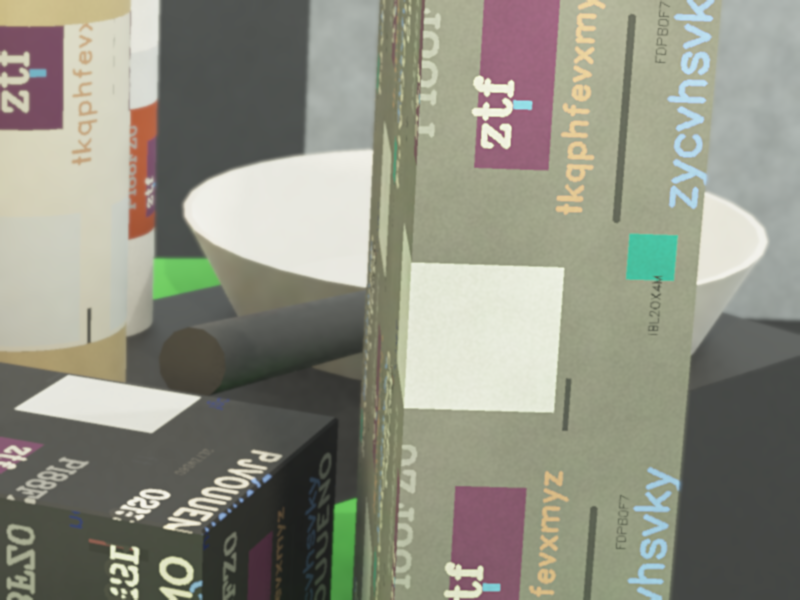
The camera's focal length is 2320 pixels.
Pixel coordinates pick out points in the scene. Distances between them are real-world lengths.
- what is distance between the point at column 102, row 283 and the point at column 276, row 94
Answer in a sentence.
- Taking depth into account, the point at column 102, row 283 and the point at column 276, row 94 are 197.0cm apart.
- Of the point at column 674, row 373 and the point at column 770, row 85, which has the smaller depth? Answer in a sentence.
- Between the point at column 674, row 373 and the point at column 770, row 85, the lens is nearest to the point at column 674, row 373.
- Range to the point at column 571, row 437? Answer in a sentence.
- The distance between the lens and the point at column 571, row 437 is 47.6cm.
- Work out how far the point at column 76, row 38 is from the camera's viewpoint. Answer in a sentence.
- The camera is separated from the point at column 76, row 38 by 75.4cm.
